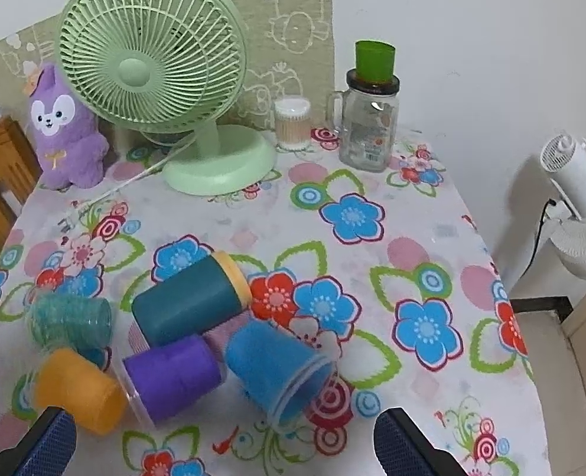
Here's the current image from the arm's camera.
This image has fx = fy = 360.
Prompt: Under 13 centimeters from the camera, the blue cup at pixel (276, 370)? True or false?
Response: false

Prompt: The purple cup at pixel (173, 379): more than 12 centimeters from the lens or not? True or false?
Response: true

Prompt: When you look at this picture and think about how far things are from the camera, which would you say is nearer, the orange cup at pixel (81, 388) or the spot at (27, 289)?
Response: the orange cup at pixel (81, 388)

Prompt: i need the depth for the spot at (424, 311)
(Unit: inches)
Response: Approximately 15 inches.

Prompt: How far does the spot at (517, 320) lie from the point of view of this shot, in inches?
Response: Roughly 48 inches.

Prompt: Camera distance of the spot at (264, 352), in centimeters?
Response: I'd estimate 28 centimeters.

